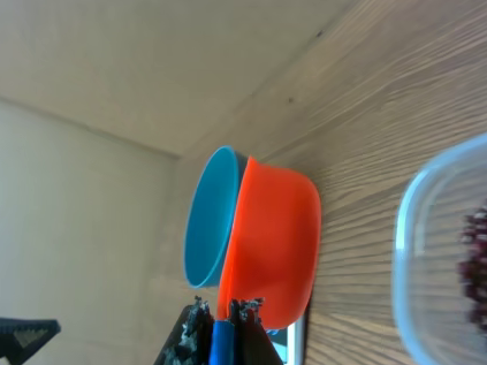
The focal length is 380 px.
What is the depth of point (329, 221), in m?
0.39
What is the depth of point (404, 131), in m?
0.32
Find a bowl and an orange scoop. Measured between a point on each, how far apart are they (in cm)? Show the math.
Bowl: at (217, 190), depth ≈ 50.7 cm
Orange scoop: at (271, 264), depth ≈ 11.9 cm
Offset in the image plane ≈ 3.8 cm
Depth offset = 50.7 - 11.9 = 38.8 cm
Total distance = √(offset in the image plane² + depth offset²) = √(3.8² + 38.8²) = 39.0 cm
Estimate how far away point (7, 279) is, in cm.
103.1
